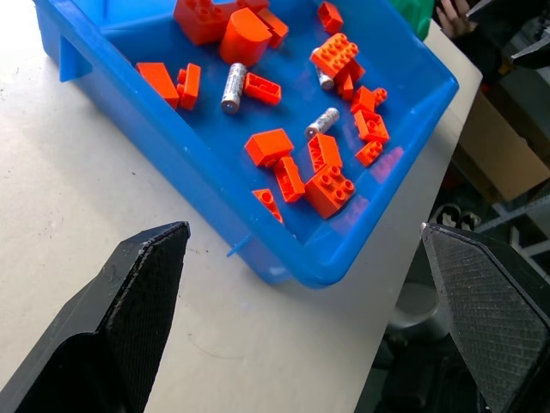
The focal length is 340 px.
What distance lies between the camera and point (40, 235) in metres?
0.16

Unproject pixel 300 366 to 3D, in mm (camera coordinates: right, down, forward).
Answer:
(15, 92, 195)

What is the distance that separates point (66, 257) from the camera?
0.521 feet

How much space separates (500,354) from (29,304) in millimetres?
169

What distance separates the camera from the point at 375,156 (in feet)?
0.98

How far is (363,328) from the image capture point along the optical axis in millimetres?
230

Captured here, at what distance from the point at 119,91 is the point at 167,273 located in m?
0.11

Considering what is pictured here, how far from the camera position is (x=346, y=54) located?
325 mm

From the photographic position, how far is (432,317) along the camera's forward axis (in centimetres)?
39.4

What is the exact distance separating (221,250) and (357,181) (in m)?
0.14

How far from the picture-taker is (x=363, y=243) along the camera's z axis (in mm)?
184

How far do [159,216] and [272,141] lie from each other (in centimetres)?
9.4

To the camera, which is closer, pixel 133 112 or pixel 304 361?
pixel 133 112

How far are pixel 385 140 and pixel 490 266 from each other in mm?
265

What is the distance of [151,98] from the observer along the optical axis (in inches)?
6.09

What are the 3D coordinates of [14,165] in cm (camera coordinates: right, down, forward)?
(-12.9, -2.1, 16.6)

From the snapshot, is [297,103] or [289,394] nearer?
[289,394]

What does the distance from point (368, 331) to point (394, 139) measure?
18.5cm

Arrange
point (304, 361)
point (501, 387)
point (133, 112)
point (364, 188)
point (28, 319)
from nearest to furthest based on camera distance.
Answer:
point (501, 387), point (28, 319), point (133, 112), point (304, 361), point (364, 188)

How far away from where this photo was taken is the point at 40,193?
0.548ft

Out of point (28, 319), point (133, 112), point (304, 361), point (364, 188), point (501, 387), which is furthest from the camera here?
point (364, 188)

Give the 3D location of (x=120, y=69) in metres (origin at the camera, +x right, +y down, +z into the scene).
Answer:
(-0.070, -0.063, 0.153)

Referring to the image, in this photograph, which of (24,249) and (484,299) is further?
(24,249)
